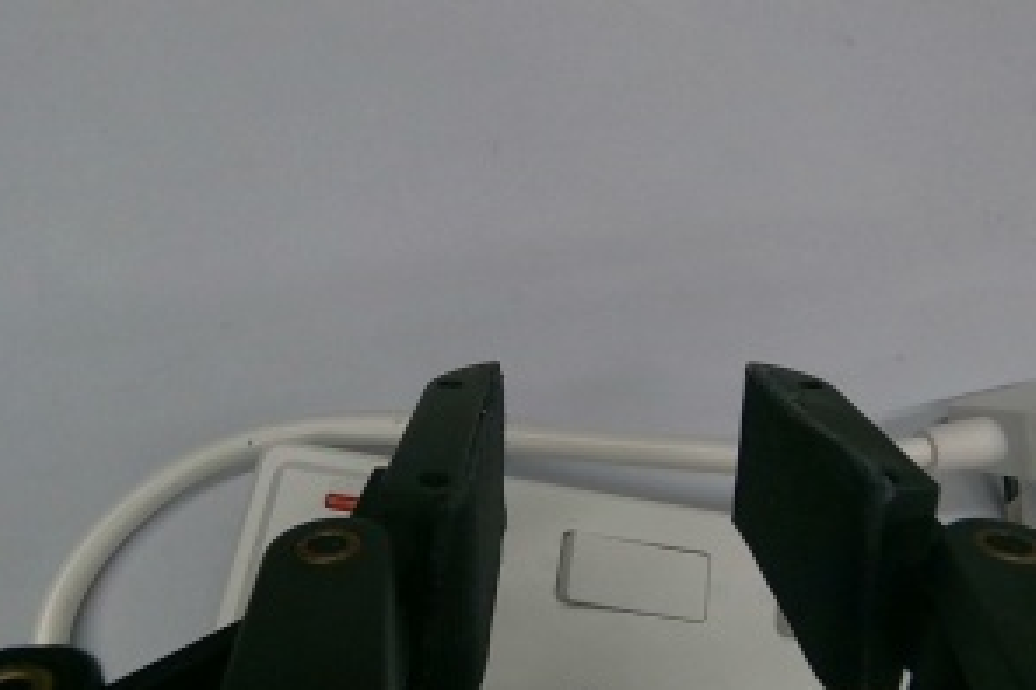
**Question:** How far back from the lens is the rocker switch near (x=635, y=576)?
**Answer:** It's about 149 millimeters away.

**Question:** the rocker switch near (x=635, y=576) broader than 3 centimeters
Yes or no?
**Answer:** No

